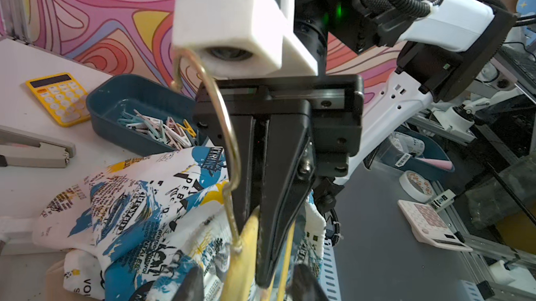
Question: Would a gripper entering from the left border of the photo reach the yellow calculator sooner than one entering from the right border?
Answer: yes

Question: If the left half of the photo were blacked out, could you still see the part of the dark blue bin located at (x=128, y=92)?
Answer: no

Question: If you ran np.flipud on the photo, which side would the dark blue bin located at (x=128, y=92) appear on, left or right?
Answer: left

